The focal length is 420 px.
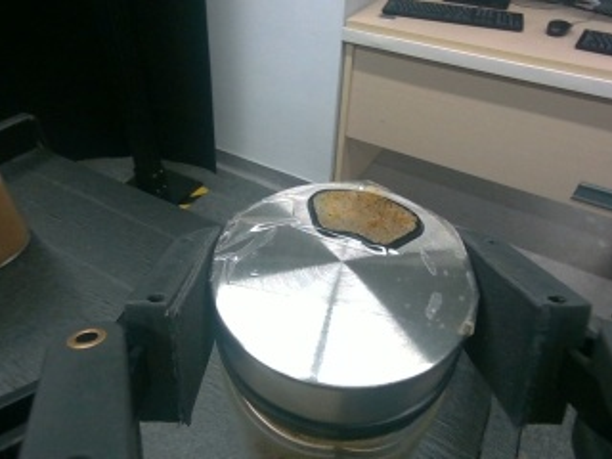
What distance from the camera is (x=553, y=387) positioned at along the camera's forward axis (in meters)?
0.080

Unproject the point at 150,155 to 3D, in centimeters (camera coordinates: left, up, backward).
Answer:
(62.1, 29.4, -163.9)

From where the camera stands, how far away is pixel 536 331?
0.077 metres

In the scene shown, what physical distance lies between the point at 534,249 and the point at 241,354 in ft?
6.203

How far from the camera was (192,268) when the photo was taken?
0.283ft

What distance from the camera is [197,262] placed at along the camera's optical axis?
8.9cm

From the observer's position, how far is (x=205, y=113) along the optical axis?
5.340ft

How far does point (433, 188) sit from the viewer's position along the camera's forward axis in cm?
197.8

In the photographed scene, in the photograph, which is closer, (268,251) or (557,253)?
(268,251)

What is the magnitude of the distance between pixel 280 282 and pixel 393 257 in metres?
0.026

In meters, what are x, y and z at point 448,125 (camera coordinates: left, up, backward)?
(-0.493, 0.361, -1.447)

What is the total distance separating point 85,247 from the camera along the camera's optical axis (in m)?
0.357

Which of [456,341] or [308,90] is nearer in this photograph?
[456,341]

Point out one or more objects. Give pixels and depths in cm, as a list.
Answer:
- jar [343,306]: 8.4 cm

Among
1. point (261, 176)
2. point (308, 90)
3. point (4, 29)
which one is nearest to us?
point (4, 29)

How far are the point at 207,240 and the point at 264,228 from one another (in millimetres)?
14

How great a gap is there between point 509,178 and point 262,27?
3.417ft

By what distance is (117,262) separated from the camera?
1.129 ft
